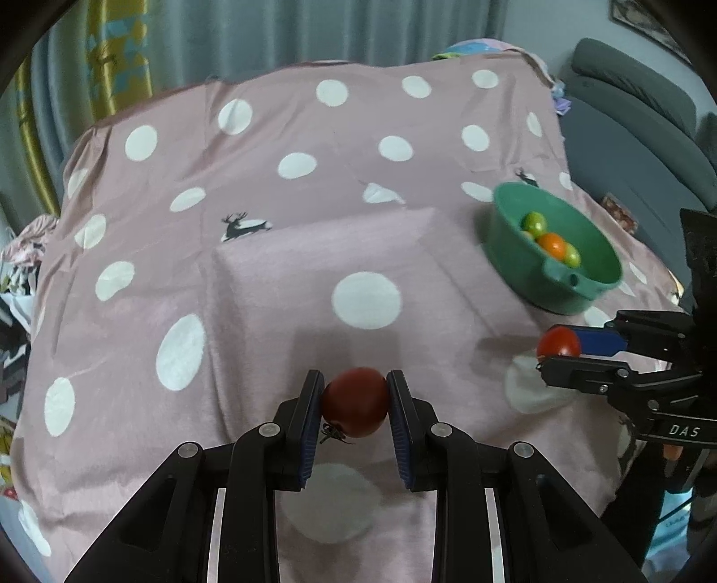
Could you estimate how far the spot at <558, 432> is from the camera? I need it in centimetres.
around 16.2 cm
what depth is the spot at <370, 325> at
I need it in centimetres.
around 25.7 cm
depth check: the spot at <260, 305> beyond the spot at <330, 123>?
no
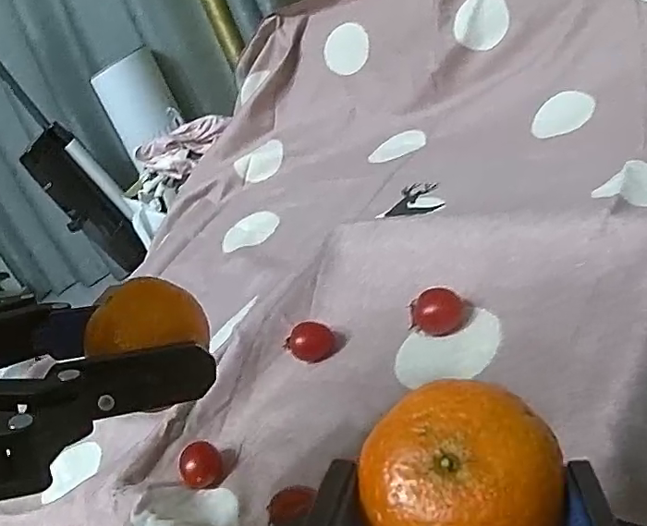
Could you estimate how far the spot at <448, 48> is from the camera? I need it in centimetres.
around 62.2 cm
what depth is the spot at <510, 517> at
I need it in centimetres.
around 8.8 cm
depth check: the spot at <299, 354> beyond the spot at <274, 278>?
no
